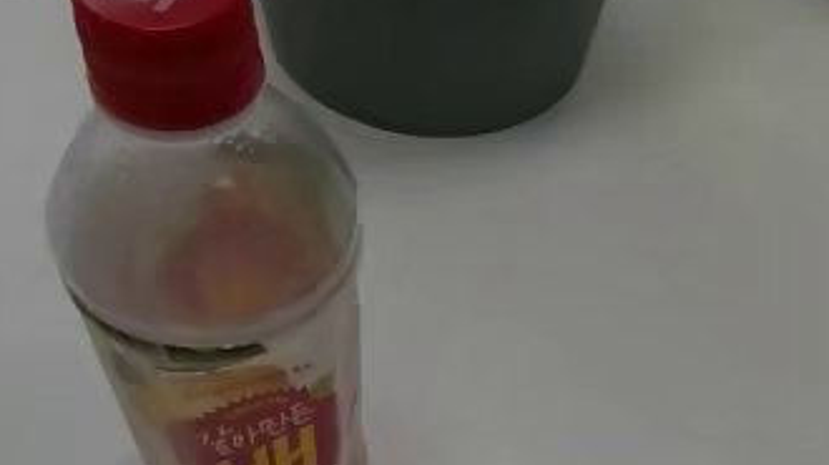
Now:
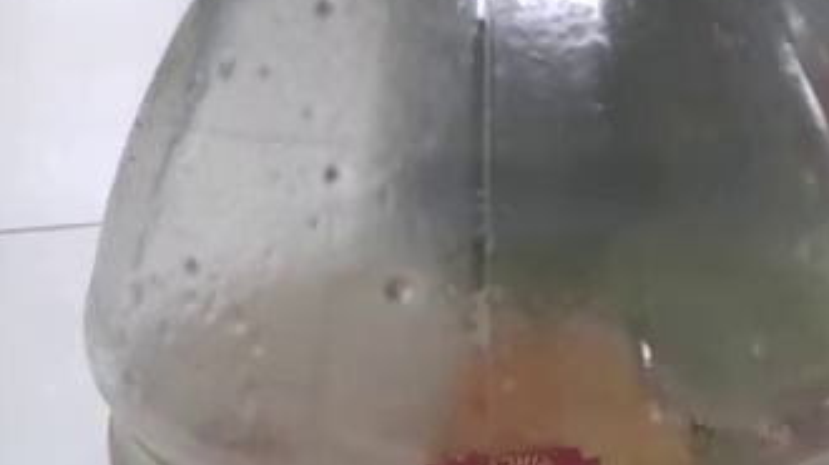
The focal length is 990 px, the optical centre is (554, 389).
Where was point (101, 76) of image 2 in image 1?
out of view
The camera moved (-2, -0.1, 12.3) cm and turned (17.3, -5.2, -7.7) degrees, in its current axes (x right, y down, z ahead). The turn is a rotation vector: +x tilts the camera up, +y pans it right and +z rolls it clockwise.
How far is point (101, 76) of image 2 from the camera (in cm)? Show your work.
Same point in image 1: out of view, so can't triangulate
Estimated depth ≈ 46.7 cm
